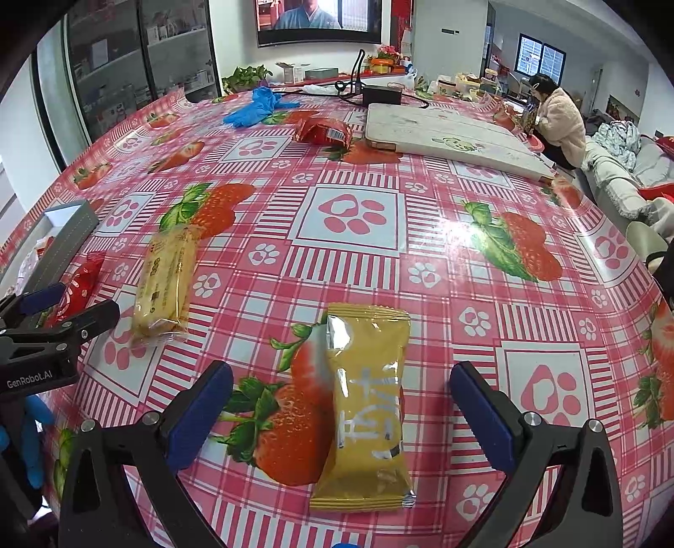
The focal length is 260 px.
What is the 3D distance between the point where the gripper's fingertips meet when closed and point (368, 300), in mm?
34

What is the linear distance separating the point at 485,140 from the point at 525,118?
3.992ft

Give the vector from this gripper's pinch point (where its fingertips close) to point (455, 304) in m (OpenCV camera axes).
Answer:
(0.062, -0.028, 0.003)

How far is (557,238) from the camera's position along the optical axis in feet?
0.548

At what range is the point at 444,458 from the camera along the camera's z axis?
0.087 metres

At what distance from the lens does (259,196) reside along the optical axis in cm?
19.3

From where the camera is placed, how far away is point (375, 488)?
0.241 feet

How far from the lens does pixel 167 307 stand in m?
0.117

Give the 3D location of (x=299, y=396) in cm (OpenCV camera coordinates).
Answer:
(-1.7, 4.7, 10.6)

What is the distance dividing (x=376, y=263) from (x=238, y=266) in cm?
8.3

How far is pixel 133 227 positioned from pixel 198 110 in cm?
48.8

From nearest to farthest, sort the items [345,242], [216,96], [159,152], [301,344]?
[301,344]
[345,242]
[159,152]
[216,96]

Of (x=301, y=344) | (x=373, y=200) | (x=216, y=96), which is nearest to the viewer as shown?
(x=301, y=344)

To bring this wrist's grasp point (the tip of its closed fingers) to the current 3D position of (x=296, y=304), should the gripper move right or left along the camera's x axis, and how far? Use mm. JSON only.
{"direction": "left", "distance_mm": 23}

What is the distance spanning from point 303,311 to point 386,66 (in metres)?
3.475

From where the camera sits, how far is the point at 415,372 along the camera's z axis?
0.112 m

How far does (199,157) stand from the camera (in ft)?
0.852

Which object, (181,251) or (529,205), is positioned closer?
(181,251)

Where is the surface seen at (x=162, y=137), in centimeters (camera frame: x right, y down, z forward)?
(-34.9, -29.8, 36.0)

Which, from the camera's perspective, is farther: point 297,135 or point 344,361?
point 297,135

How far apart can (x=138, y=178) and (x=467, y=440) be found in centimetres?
42.2

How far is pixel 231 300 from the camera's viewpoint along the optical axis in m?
0.136

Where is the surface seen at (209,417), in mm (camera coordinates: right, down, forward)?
(-50, 50, 82)

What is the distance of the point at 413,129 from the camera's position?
262 mm

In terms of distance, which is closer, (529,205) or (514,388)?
(514,388)

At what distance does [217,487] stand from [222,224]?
16.9cm

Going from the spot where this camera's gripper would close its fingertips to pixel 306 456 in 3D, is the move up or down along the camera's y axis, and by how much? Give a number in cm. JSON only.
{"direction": "down", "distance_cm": 3.3}
